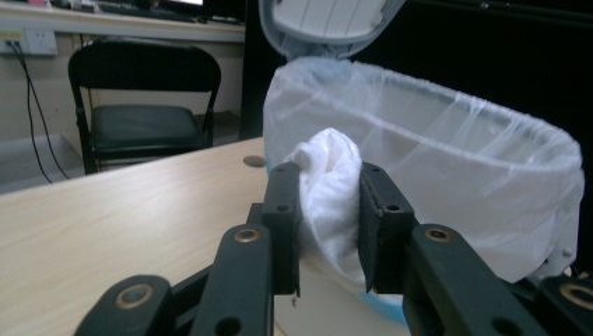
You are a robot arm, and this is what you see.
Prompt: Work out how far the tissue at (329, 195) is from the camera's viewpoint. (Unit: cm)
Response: Close to 9.4cm.

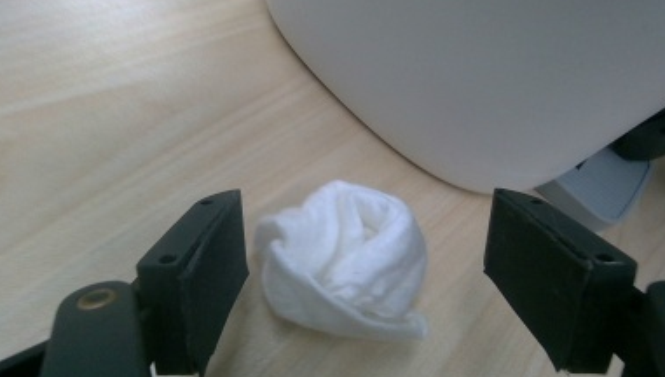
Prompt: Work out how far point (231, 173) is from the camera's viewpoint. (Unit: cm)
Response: Close to 14.0cm.

